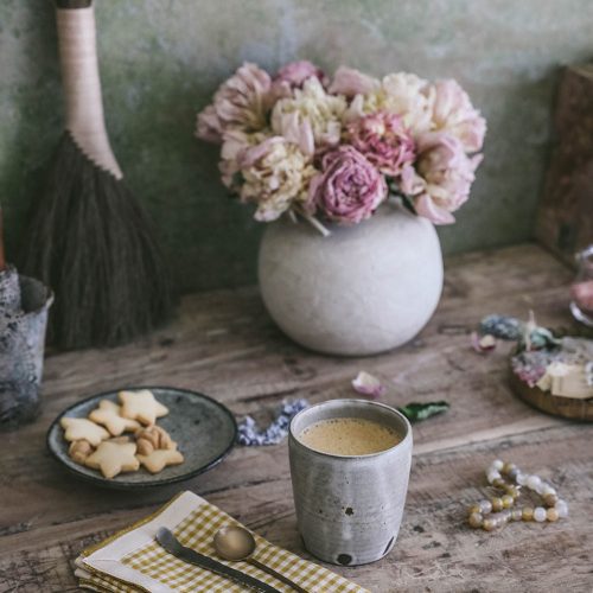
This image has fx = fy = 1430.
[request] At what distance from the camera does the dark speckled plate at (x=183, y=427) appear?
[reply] Close to 120.9 centimetres.
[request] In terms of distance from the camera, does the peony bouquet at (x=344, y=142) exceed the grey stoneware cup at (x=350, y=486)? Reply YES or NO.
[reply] YES
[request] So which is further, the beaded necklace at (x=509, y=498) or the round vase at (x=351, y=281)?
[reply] My answer is the round vase.
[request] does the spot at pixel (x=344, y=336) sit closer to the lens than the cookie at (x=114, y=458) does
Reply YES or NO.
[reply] NO
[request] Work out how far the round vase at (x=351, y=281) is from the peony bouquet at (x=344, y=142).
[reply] Somewhere around 12.6 centimetres.
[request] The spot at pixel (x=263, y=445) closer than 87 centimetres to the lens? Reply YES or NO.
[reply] NO
